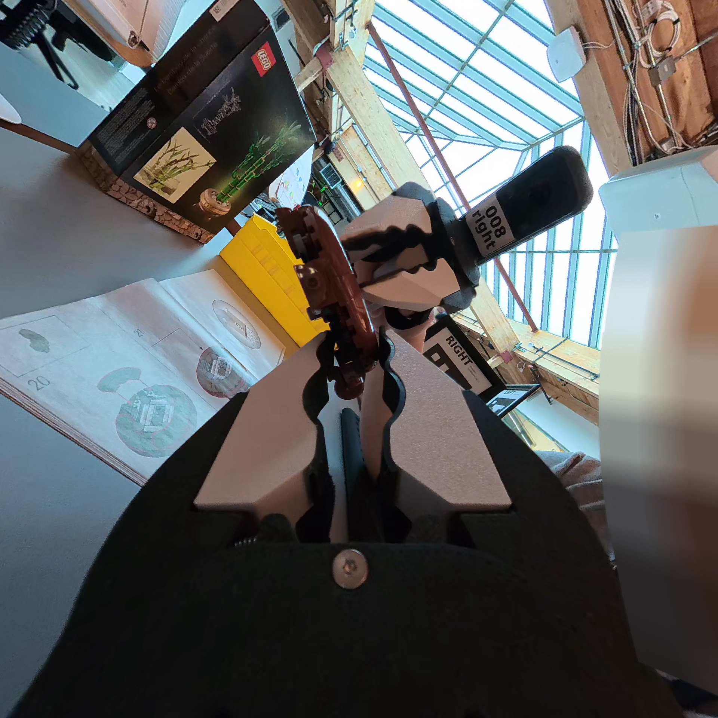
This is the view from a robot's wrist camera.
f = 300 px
Checking: how far is the open instruction booklet at pixel <116, 369> from my camera right now?
A. 33 cm B. 21 cm
Answer:
B.
Which is at less depth: the round brown lego assembly at pixel <330, 272> or the set box at pixel <202, 128>?
A. the round brown lego assembly B. the set box
Answer:
A.
How far off is the point at <275, 204> from whoever took this picture?
A. 72 cm B. 39 cm C. 244 cm D. 132 cm
Answer:
D.
Depth-wise, the point at <509, 221> or the point at <176, 289>: which comes first?
A. the point at <176, 289> B. the point at <509, 221>
Answer:
B.
depth from camera for the point at <107, 511>
A. 10 cm B. 15 cm
Answer:
B.
From the camera's point of view, is the point at <494, 492> or the point at <40, 554> farther away?
A. the point at <40, 554> B. the point at <494, 492>
Answer:
A.
